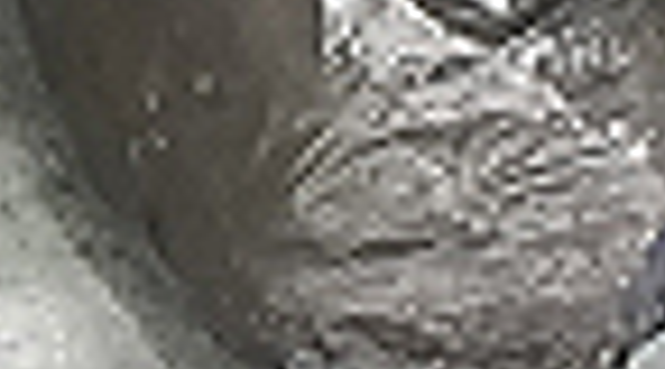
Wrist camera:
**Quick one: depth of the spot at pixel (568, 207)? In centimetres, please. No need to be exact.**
32

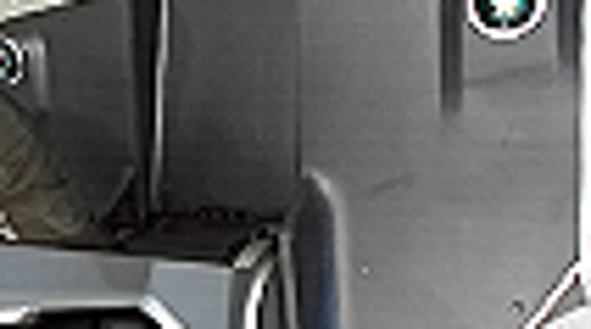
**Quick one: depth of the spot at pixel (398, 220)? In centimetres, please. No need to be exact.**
41

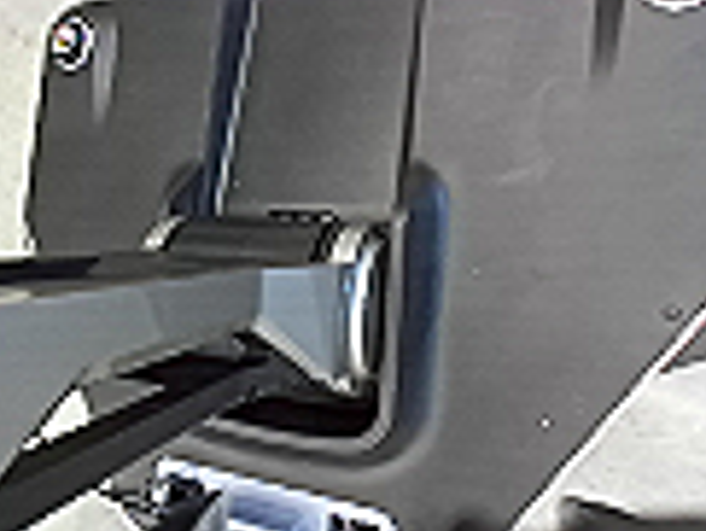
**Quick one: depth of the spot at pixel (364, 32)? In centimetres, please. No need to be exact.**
48

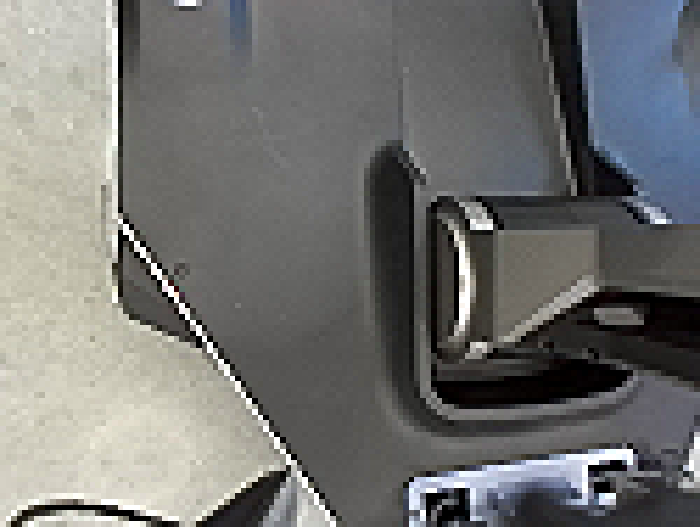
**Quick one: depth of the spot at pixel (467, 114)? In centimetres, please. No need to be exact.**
48

